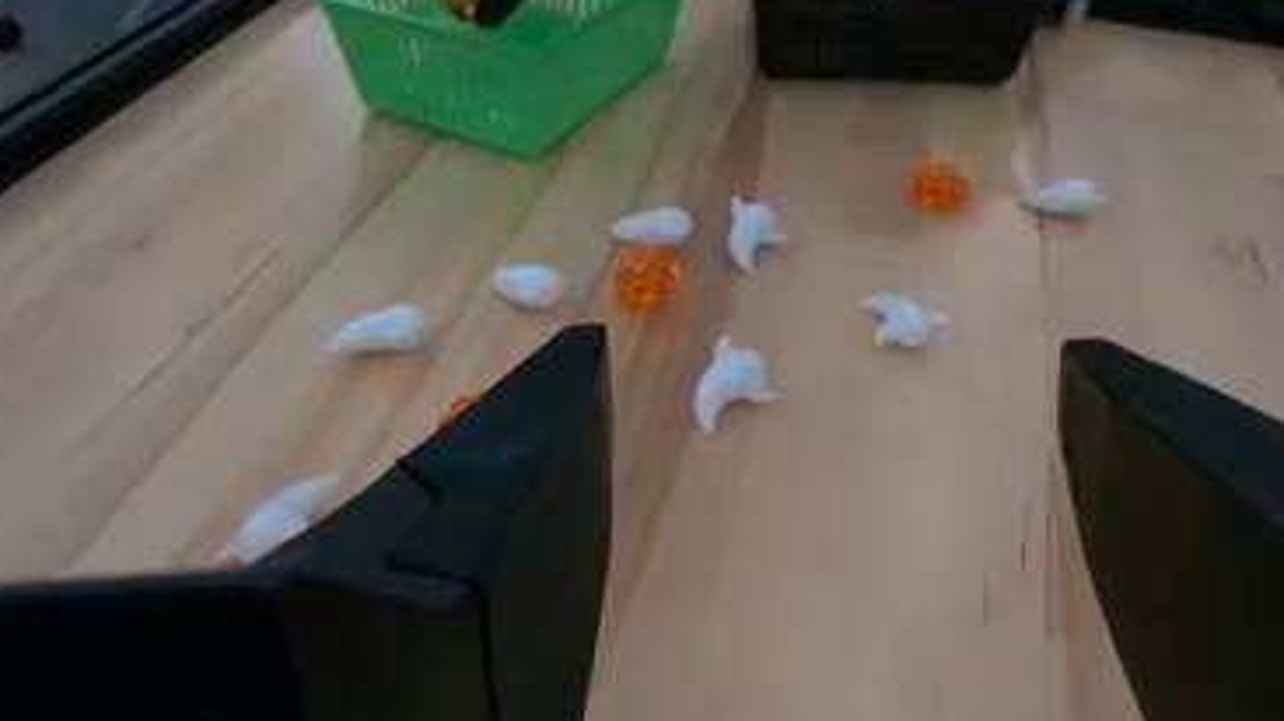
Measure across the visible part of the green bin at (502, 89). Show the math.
Real span ≈ 15.0 cm
Edges: (339, 40), (667, 53)
Span in the image = √((667 − 339)² + (53 − 40)²) = 328 px
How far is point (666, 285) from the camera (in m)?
0.41
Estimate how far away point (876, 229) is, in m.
0.46
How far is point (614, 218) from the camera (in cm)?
44.4
